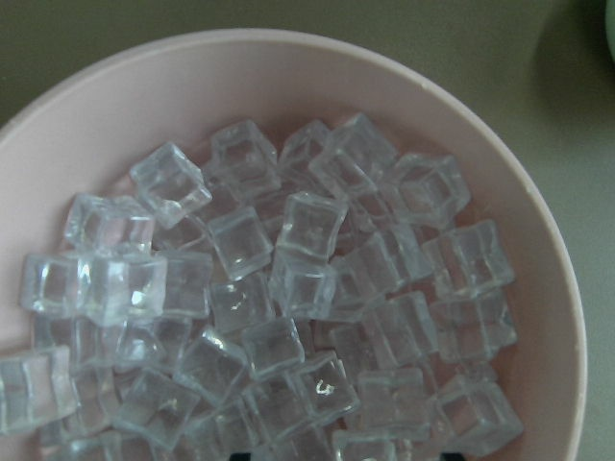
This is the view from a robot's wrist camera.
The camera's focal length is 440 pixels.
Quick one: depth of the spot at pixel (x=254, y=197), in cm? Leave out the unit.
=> 17.7
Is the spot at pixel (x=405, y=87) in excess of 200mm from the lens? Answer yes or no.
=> No
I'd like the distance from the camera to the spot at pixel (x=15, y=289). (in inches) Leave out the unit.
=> 6.2
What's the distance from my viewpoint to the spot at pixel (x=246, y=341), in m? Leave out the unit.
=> 0.183
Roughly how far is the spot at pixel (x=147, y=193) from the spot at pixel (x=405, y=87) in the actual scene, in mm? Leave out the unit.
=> 101
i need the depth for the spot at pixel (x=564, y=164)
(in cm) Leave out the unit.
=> 25.4
